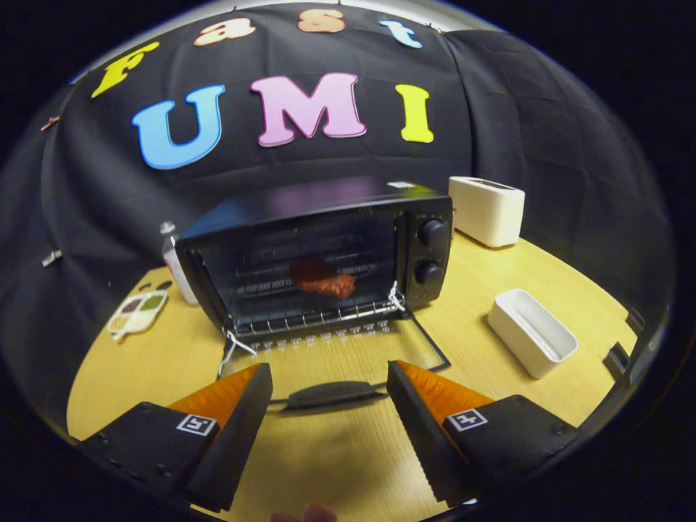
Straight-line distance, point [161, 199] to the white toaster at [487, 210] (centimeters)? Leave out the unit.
89.8
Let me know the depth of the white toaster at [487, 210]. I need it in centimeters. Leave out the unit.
47.6
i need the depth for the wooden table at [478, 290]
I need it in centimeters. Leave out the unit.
35.9
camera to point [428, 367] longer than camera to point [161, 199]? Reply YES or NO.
NO
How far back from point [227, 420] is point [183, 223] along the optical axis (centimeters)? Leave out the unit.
53.6
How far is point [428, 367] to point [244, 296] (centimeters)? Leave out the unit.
28.7
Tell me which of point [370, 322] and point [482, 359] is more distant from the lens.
point [370, 322]
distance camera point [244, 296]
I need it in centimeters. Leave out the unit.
34.2
